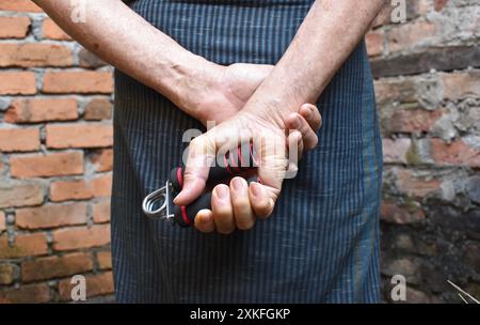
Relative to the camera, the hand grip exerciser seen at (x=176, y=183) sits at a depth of 43.6 in.
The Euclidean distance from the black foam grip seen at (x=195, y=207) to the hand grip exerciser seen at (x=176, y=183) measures 1.7 in.
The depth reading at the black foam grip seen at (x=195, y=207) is 42.8 in.
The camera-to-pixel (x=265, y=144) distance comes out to 43.5 in.
